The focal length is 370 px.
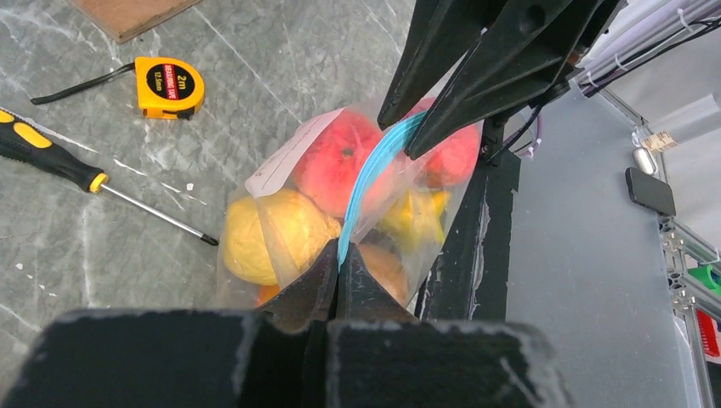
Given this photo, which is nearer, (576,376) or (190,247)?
(190,247)

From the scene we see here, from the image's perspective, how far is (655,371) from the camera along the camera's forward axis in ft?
1.793

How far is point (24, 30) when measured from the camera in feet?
1.013

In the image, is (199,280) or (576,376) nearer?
(199,280)

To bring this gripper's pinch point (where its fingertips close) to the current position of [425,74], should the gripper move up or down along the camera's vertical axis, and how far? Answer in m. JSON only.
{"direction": "up", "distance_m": 0.080}

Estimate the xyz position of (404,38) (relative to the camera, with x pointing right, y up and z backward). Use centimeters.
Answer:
(6.7, 25.2, -54.9)

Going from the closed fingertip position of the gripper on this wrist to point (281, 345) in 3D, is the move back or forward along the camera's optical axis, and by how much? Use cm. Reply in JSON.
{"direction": "back", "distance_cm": 10.7}

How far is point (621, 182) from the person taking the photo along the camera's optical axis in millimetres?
706

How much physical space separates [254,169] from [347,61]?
208 millimetres

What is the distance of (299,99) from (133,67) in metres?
0.163

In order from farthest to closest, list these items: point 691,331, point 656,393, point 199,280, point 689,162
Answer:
point 689,162
point 691,331
point 656,393
point 199,280

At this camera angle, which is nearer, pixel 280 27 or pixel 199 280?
pixel 199 280

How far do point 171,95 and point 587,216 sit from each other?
0.623 metres

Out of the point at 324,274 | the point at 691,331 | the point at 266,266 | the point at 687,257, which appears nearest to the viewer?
the point at 324,274

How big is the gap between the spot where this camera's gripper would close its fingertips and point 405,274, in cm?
10.5

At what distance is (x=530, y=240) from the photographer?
0.513 meters

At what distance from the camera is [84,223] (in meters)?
0.280

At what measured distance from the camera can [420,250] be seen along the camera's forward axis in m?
0.249

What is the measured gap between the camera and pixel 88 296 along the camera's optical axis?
26.6 cm

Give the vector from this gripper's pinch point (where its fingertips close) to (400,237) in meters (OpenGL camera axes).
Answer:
(0.033, -0.003, -0.093)

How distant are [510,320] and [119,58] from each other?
503 mm

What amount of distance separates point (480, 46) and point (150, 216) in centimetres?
28.3

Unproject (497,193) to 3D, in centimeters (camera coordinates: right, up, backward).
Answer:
(19.4, 1.8, -51.3)

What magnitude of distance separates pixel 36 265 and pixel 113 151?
10.4 centimetres

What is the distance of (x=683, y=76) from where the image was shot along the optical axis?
0.863 metres

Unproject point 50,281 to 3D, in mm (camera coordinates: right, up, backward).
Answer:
(-220, -54, -259)

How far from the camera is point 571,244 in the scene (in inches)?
21.90
